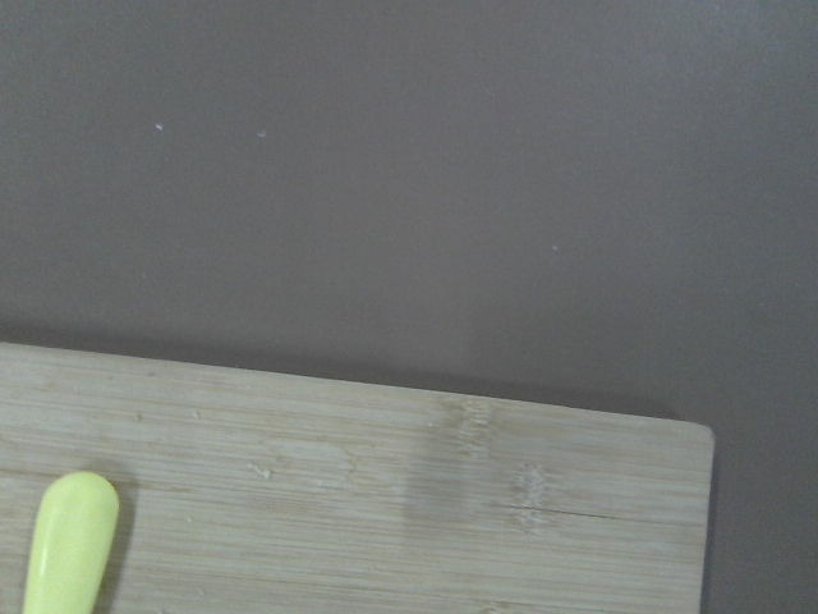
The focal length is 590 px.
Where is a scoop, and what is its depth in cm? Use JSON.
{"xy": [78, 512], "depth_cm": 17.4}
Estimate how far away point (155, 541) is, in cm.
18.5
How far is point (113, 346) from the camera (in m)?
0.203
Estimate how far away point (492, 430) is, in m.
0.200
